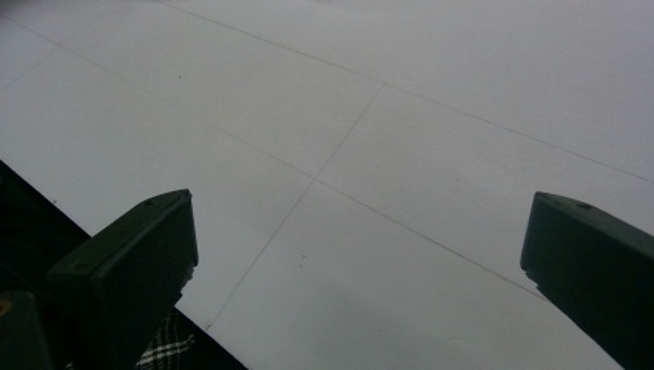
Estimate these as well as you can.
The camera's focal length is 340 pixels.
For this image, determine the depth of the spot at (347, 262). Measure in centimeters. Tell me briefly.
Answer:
The camera is separated from the spot at (347, 262) by 19.3 centimeters.
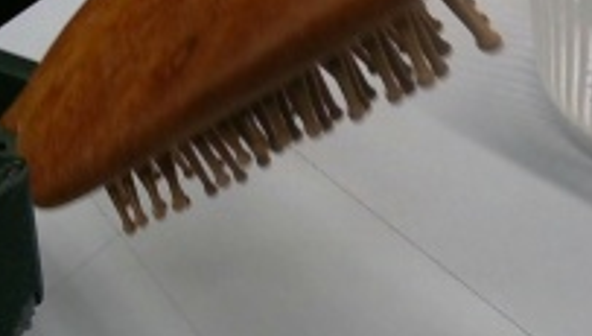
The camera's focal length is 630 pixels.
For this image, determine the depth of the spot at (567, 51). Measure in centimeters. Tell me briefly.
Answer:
The camera is separated from the spot at (567, 51) by 24.2 centimeters.
